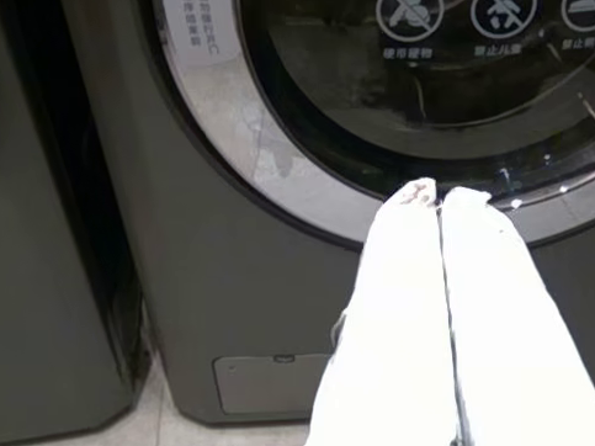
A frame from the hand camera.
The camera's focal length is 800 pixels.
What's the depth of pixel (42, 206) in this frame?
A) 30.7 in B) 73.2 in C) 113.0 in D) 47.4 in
A)
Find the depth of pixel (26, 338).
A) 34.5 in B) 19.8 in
A)
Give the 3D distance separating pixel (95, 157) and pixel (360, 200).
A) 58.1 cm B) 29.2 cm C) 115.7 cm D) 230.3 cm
B)
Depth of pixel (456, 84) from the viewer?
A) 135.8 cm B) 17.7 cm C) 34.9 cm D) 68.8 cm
D)
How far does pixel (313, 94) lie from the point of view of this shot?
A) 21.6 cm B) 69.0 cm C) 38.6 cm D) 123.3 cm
B)
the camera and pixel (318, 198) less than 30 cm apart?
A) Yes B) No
B)
